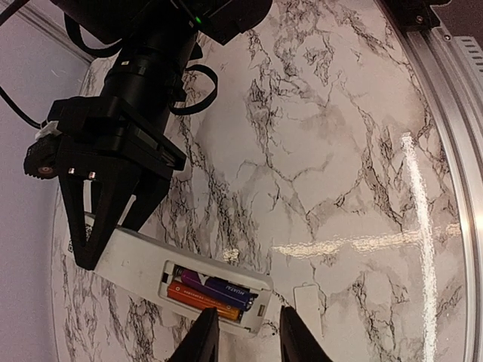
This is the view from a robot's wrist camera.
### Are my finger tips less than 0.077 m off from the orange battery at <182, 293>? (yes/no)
yes

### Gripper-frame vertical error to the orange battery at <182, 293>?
0.023 m down

